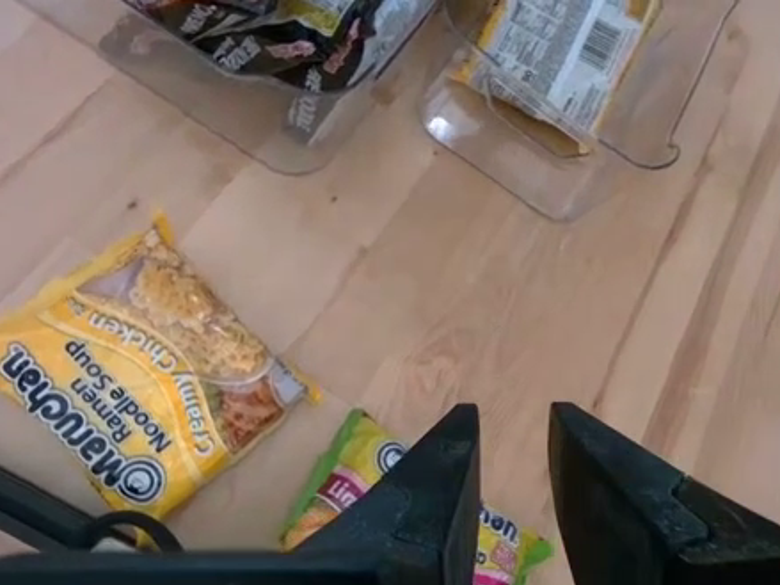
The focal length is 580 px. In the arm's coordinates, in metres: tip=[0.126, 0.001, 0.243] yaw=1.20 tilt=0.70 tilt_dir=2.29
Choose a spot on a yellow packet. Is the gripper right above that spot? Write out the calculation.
Yellow packet: at (137, 381)
Going straight down, the gripper lands at: (340, 460)
Gap right in the picture ≈ -0.103 m
Gap up in the picture ≈ 0.037 m
Picture right, in the arm's axes = (cos(yaw), sin(yaw)) = (cos(1.20), sin(1.20)) = (0.362, 0.932)
Picture up, in the arm's axes = (-sin(yaw), cos(yaw)) = (-0.932, 0.362)
Move = gap right * picture right + gap up * picture up = -0.103 * (0.362, 0.932) + 0.037 * (-0.932, 0.362) = (-0.072, -0.083) m
New position = tip + move = (0.126, 0.001) + (-0.072, -0.083) = (0.054, -0.082) m
Distance to move = sqrt((-0.072)^2 + (-0.083)^2) = 0.110 m
Lined up (within 0.02 m)? 0.110 >= 0.02, so no
